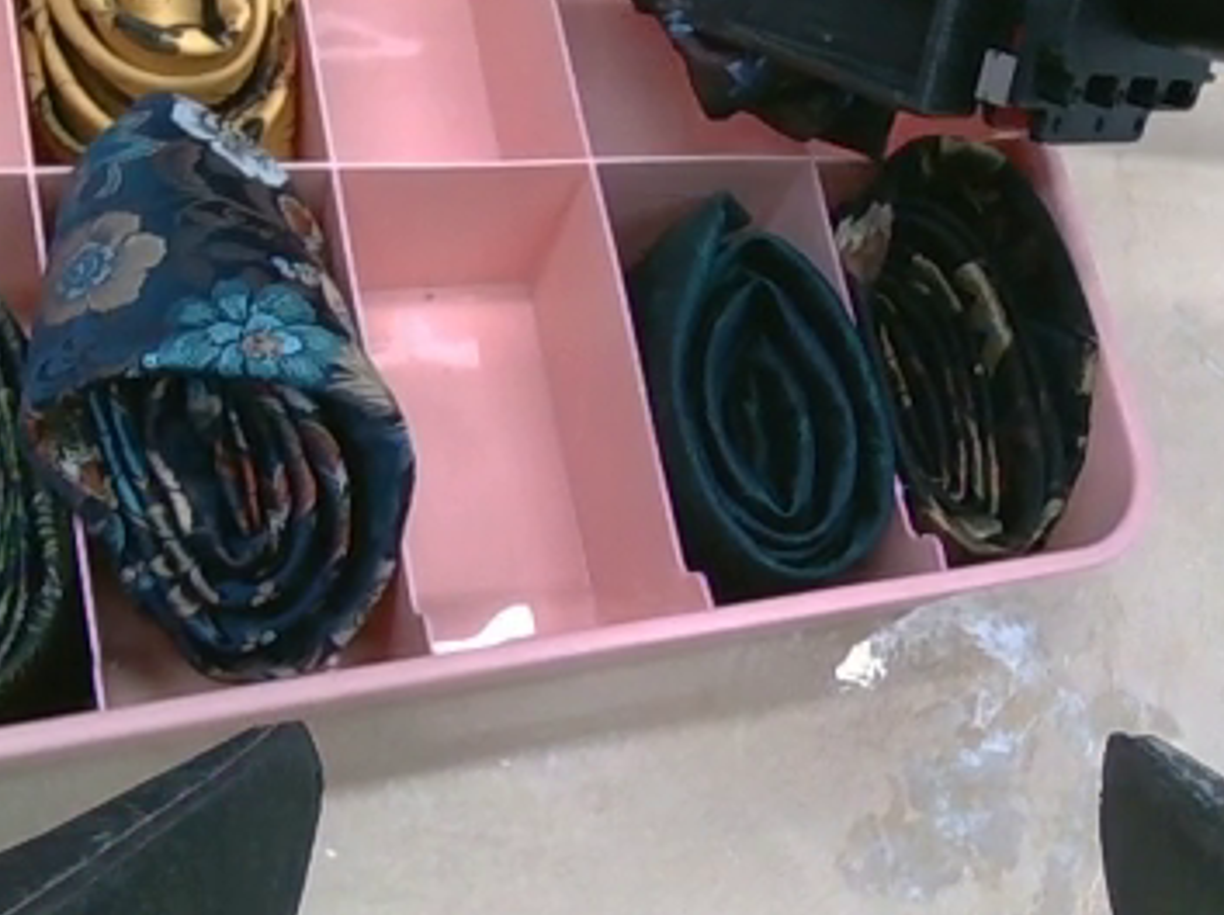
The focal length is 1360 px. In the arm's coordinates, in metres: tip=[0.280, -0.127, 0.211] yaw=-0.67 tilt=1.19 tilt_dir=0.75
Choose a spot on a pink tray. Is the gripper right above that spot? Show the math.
Pink tray: pixel (504, 133)
Where the gripper would land: (434, 888)
Error right in the image ≈ 0.001 m
Error up in the image ≈ 0.201 m
Image right, in the arm's axes = (cos(yaw), sin(yaw)) = (cos(-0.67), sin(-0.67)) = (0.784, -0.621)
Image up, in the arm's axes = (-sin(yaw), cos(yaw)) = (0.621, 0.784)
Move = error right · image right + error up · image up = 0.001 · (0.784, -0.621) + 0.201 · (0.621, 0.784) = (0.126, 0.157) m
New position = tip + move = (0.280, -0.127) + (0.126, 0.157) = (0.406, 0.030) m
Length of the move = √(0.126² + 0.157²) = 0.201 m
Lined up (within 0.02 m)? 0.201 ≥ 0.02, so no
